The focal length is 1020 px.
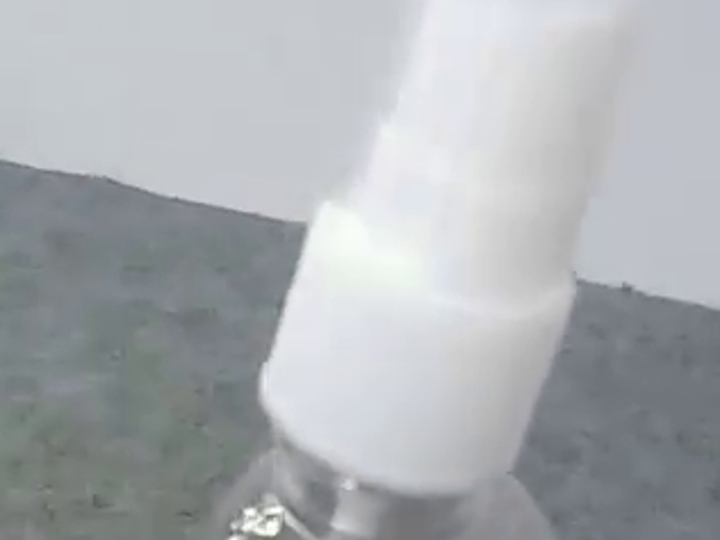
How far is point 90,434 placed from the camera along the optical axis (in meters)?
0.33

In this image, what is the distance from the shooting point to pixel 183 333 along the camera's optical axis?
0.36 m

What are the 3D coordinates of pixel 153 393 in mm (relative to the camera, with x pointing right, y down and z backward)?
(-68, 41, -343)

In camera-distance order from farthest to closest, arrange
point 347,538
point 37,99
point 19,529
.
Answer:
1. point 37,99
2. point 19,529
3. point 347,538

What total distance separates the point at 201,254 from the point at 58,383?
77 millimetres

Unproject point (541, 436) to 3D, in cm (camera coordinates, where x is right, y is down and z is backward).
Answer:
(5.9, 5.4, -32.9)

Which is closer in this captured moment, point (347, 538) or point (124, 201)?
point (347, 538)

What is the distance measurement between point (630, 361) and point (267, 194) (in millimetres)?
152

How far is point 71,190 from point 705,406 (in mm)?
262

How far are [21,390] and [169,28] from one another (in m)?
0.14

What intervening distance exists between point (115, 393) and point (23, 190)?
126 millimetres

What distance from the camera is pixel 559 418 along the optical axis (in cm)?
33.5

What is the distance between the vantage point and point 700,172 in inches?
13.08

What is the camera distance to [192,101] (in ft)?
1.28

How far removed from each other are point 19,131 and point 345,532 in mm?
358

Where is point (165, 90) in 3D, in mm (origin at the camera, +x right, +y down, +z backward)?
(-72, -66, -392)

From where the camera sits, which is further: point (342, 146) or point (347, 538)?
point (342, 146)

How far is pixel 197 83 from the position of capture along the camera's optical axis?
386 mm

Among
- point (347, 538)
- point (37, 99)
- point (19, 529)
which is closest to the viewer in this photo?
point (347, 538)

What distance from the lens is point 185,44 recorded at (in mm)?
378

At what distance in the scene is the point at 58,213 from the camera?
419 millimetres

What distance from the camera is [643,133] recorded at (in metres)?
0.33

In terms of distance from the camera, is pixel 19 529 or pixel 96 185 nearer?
pixel 19 529
